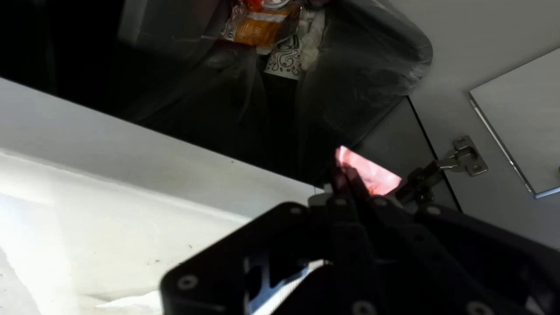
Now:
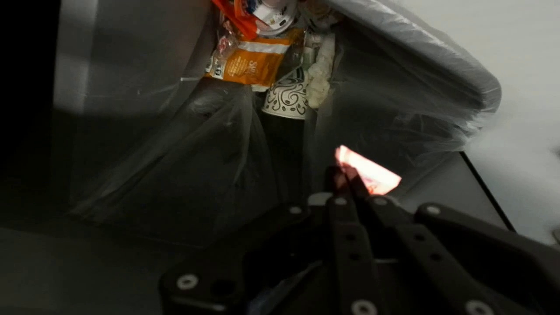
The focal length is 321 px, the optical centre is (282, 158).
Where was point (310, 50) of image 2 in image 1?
[305, 23]
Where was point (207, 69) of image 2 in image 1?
[222, 33]
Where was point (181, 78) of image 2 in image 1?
[202, 36]
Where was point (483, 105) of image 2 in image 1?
[420, 58]
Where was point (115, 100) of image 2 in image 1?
[157, 39]
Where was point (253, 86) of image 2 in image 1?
[258, 49]
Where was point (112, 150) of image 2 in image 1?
[149, 82]
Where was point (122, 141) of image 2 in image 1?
[157, 76]
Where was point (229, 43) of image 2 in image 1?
[240, 10]
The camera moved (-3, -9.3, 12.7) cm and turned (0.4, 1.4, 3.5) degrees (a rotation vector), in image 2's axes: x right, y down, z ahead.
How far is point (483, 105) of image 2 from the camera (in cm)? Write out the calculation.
Match in image 1: (420, 58)
Lens distortion: small
Corrected for the turn = (420, 58) rotated by (-0.4, -1.4, -3.5) degrees = (404, 54)
Disparity in x = 404 - 483 = -79 px
Pixels from centre = 404 - 282 = 122 px
Depth = (focal length · move right - pixels from centre · move ahead) / disparity = (321 · (-3) - 122 · 12.7) / (-79) = (-963 - 1549.4) / (-79) = -2512.4 / (-79) = 31.8 cm
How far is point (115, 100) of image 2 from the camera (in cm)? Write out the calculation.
Match in image 1: (157, 39)
Lens distortion: small
Corrected for the turn = (157, 39) rotated by (-0.4, -1.4, -3.5) degrees = (141, 48)
Disparity in y = 48 - 100 = -52 px
Pixels from centre = 48 - 158 = -110 px
Depth = (focal length · move down - pixels from centre · move ahead) / disparity = (321 · (-9.3) - (-110) · 12.7) / (-52) = (-2985.3 - (-1397)) / (-52) = -1588.3 / (-52) = 30.5 cm
